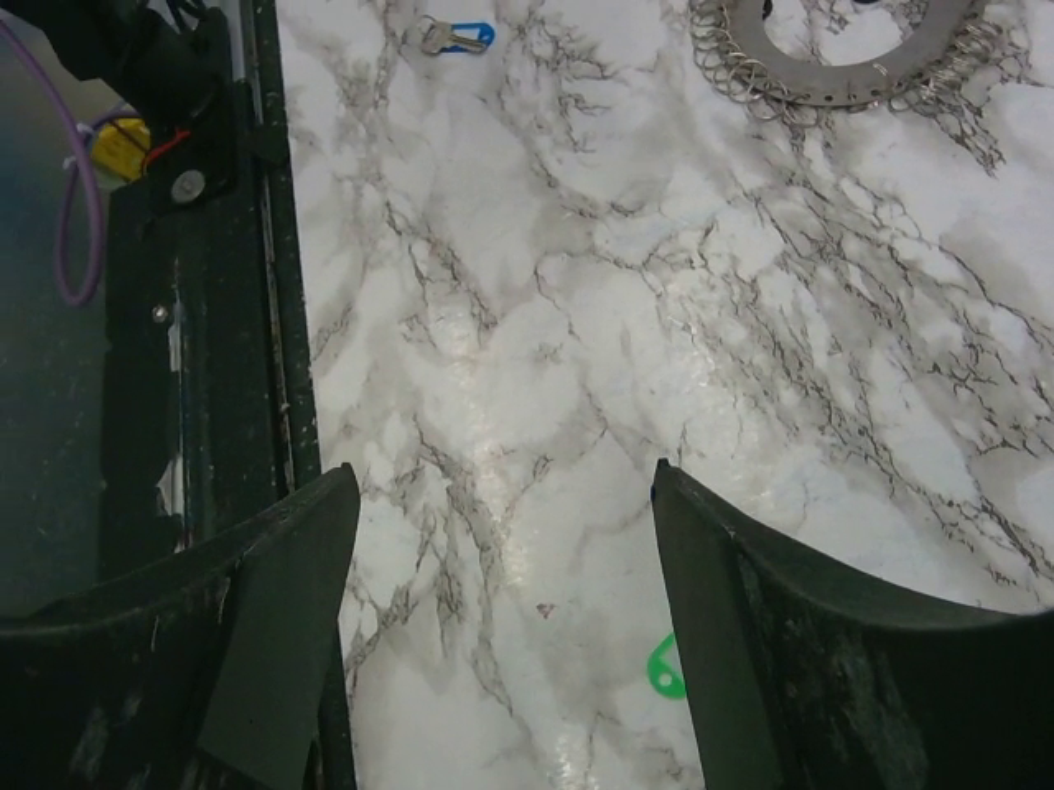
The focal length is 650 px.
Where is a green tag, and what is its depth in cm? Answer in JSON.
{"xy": [667, 682], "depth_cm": 27.7}
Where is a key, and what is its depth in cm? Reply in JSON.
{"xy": [440, 37], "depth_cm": 45.1}
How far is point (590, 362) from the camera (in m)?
0.34
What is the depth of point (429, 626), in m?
0.32
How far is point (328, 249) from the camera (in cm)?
41.7
